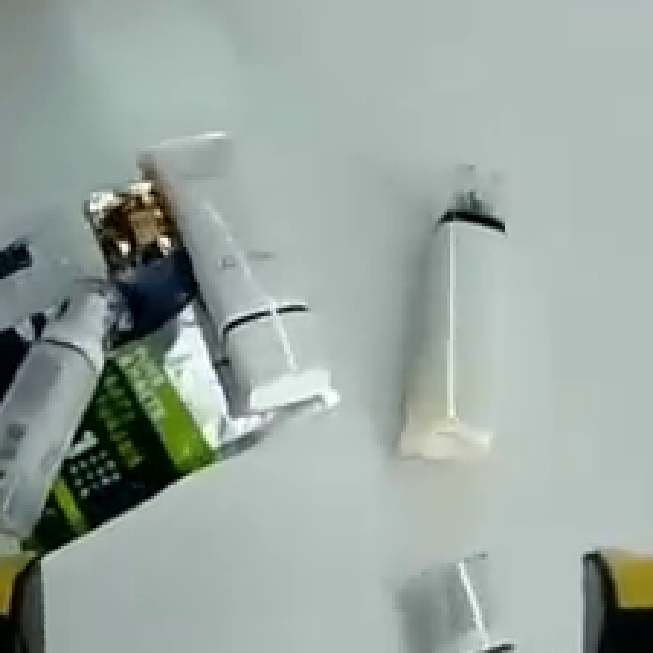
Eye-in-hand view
Query: To put the white tube @ <256, 314> at the white bottle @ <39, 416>, which way in the frame must it move? Answer with up or down.
Result: Down.
Query: For grasp planning: is the width of the small tube @ <451, 407> less than 5.5cm? (Y/N)
Result: Y.
Query: If the white bottle stays put, which way does the white tube @ <256, 314> go to reach it, right or left?
Result: Left.
Query: Imagine someone sliding the white tube @ <256, 314> over to the small tube @ <451, 407>. Right or left, in the image?
Result: Right.
